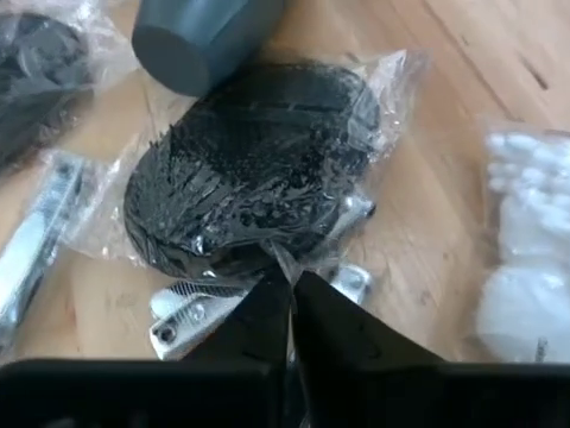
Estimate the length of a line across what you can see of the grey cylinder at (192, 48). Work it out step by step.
Physical size ≈ 4.4 cm
Edge pixels: (133, 48), (258, 48)
Size in pixels = 258 - 133 = 125 px
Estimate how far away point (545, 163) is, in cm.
10.7
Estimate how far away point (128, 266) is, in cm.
13.4
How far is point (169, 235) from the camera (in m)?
0.117
